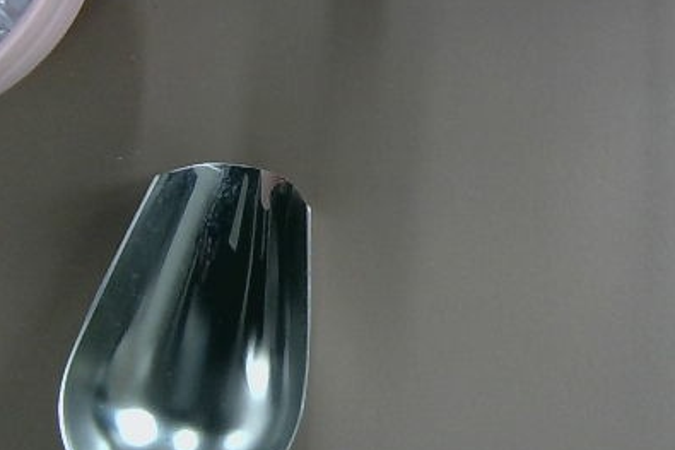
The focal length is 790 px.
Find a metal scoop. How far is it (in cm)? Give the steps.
Pixel: (181, 399)
Edges: (83, 329), (297, 419)
Span in the image = √((297 − 83)² + (419 − 329)²) = 232 px
Actual span ≈ 9.6 cm
Depth = focal length × actual span / span in the image = 790 × 9.6 / 232 = 32.7 cm
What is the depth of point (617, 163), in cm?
37.0
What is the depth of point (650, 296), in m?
0.367
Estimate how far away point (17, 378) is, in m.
0.354
